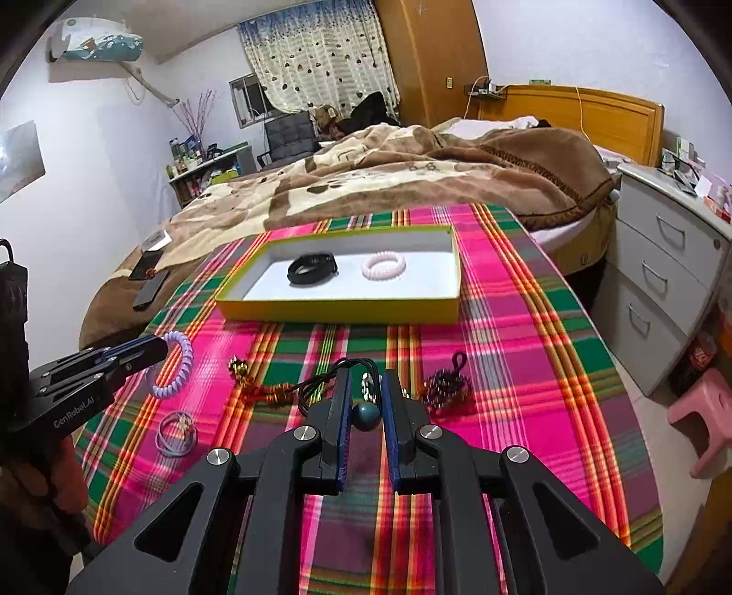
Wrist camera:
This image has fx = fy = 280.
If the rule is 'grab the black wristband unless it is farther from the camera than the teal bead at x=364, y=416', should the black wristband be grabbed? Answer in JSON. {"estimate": "no"}
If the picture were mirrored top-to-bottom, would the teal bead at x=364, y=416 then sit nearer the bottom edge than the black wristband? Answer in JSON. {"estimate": "no"}
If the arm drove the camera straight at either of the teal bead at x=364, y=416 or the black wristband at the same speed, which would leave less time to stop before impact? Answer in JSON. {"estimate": "the teal bead"}
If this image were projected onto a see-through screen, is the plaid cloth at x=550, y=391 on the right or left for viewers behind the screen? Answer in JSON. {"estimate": "left"}
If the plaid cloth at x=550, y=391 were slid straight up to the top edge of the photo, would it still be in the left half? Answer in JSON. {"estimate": "no"}
